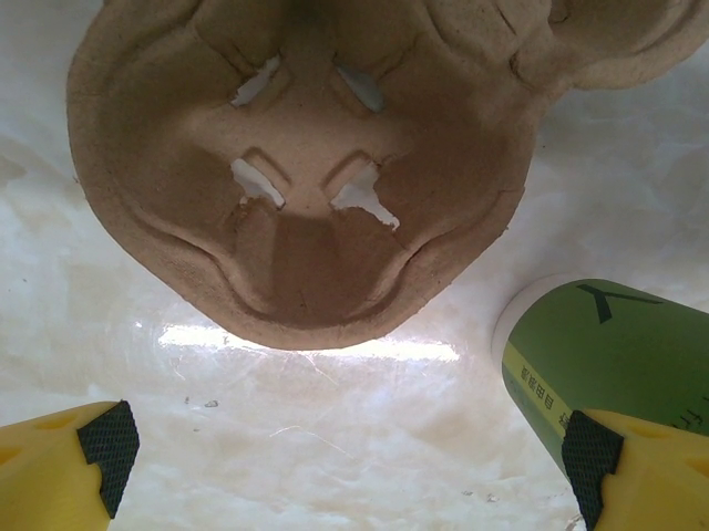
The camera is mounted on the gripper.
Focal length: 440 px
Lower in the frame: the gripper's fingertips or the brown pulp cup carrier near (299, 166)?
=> The gripper's fingertips
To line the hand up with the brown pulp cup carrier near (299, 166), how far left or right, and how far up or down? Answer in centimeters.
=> Left: 1.8cm, up: 3.8cm
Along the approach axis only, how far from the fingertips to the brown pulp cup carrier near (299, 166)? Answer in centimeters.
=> 8.1cm
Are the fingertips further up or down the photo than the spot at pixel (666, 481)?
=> Up
